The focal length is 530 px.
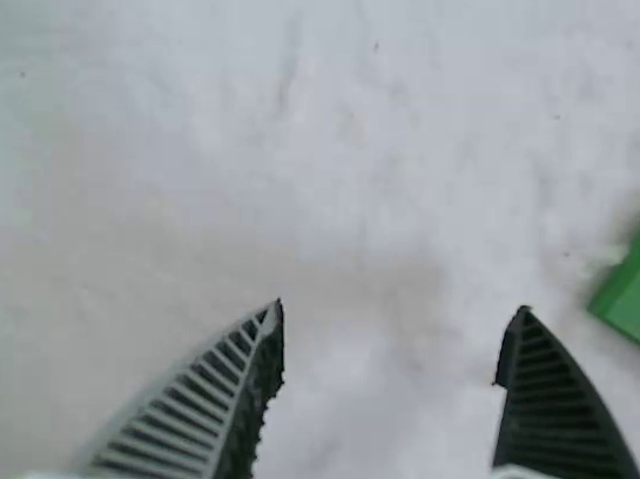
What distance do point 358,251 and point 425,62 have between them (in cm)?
5.3

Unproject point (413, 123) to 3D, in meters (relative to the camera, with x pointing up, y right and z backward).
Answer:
(0.031, 0.025, -0.140)

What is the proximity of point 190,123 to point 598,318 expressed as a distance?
119mm

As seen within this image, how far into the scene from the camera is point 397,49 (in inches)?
5.49

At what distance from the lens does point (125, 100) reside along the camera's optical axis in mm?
149

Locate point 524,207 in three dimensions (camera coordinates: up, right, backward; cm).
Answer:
(0.8, 5.3, -13.8)

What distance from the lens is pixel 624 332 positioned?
0.13 m

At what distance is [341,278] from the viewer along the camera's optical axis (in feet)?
0.47

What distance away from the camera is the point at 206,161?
0.15 meters

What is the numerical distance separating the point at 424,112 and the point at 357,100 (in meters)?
0.02

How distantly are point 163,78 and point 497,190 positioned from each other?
96mm

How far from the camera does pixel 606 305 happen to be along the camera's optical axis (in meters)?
0.13

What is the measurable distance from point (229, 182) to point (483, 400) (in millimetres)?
90

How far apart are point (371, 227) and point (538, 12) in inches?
2.72

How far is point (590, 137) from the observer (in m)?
0.14

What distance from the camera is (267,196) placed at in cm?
14.5

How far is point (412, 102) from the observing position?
0.14 meters

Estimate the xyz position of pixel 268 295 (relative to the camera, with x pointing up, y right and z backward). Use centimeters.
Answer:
(-1.5, -1.4, -14.7)
